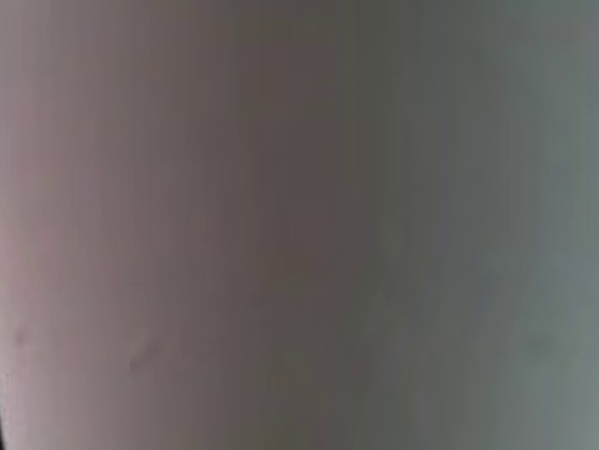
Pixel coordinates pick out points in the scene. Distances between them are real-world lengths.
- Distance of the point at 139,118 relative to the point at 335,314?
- 1.6cm.
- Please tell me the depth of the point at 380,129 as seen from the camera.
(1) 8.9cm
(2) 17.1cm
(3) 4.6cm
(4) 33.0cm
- 3
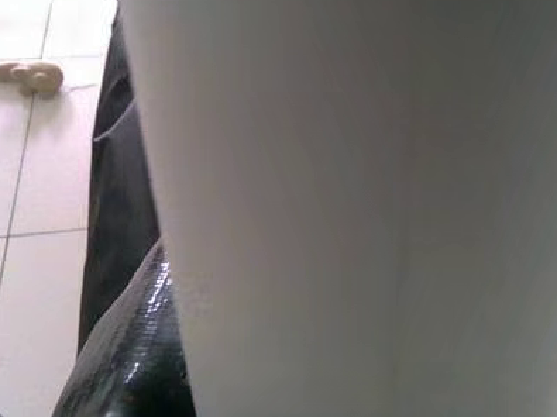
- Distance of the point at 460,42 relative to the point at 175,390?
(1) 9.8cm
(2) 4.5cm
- 2
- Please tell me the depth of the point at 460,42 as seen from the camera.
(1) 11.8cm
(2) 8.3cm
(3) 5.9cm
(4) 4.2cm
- 4
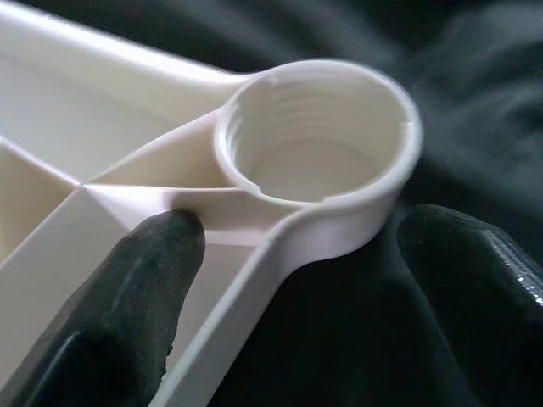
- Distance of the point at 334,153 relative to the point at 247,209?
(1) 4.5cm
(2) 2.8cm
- 1
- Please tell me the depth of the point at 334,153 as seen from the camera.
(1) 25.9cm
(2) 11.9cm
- 2
